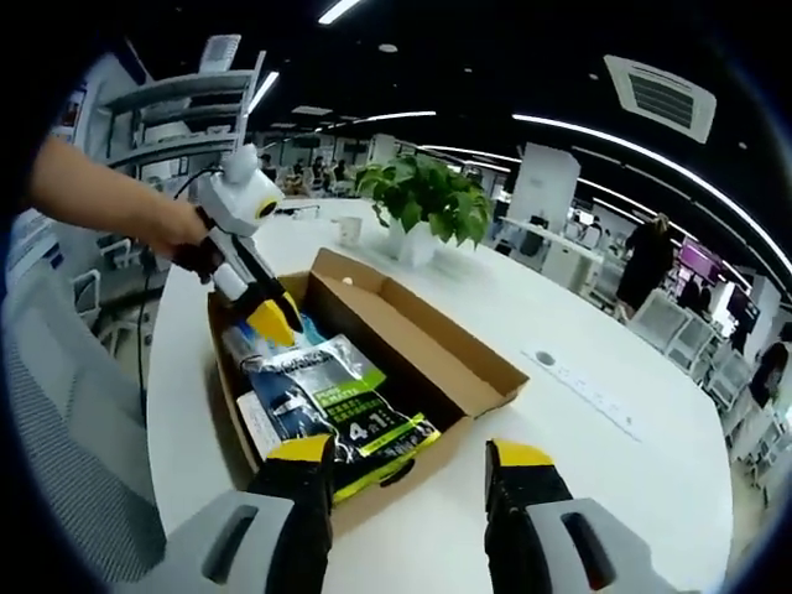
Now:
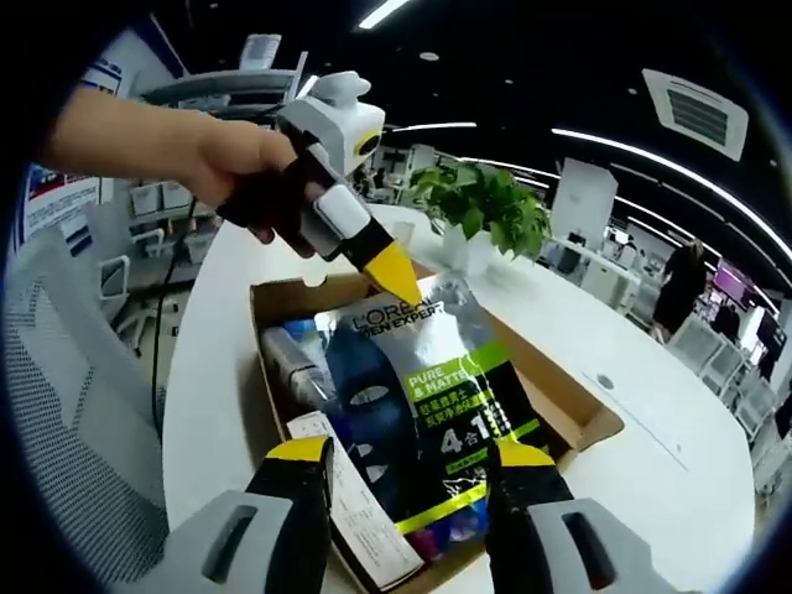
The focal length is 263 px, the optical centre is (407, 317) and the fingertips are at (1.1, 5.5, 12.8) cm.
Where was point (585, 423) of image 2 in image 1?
[506, 393]
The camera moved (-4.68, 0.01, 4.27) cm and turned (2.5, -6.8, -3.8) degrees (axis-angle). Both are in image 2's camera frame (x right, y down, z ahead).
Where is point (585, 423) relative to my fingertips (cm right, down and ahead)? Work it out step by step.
Match in image 1: (506, 393)
Lens distortion: too large to triangulate
Depth by eye ≈ 23.8 cm
Right of the camera ≈ 21.0 cm
Down from the camera ≈ 12.5 cm
Offset = (right, down, depth) − fingertips = (21.0, 12.5, 23.8) − (1.1, 5.5, 12.8) = (19.9, 7.0, 11.0) cm
Between the fingers? no
